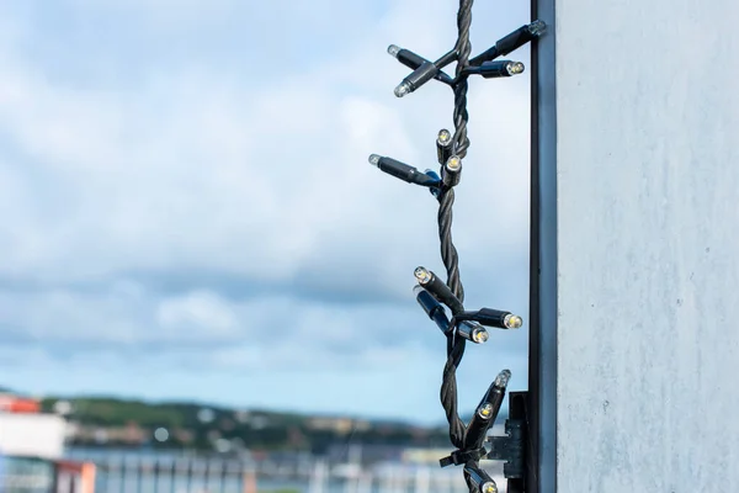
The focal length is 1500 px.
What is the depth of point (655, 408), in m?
0.742
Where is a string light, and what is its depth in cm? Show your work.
Position in the image: (402, 170)
Edge pixels: (370, 158), (437, 185)
Span in the image = sqrt((437 - 370)**2 + (185 - 158)**2) = 72 px
True span ~ 3.9 cm
Depth = focal length * true span / span in the image = 1500 * 3.9 / 72 = 81.2 cm
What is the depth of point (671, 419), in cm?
73.9
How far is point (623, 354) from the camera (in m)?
0.754
